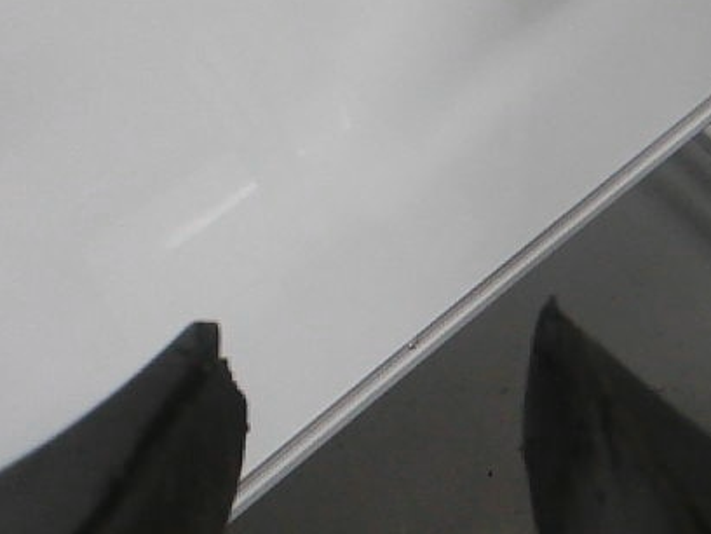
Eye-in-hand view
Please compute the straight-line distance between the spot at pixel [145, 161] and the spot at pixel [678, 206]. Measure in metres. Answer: 1.092
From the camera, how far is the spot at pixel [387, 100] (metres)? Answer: 0.376
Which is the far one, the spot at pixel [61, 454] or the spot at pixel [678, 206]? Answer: spot at pixel [678, 206]
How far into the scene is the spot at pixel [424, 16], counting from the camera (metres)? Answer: 0.366
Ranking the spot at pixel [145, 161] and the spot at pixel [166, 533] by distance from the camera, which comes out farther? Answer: spot at pixel [145, 161]
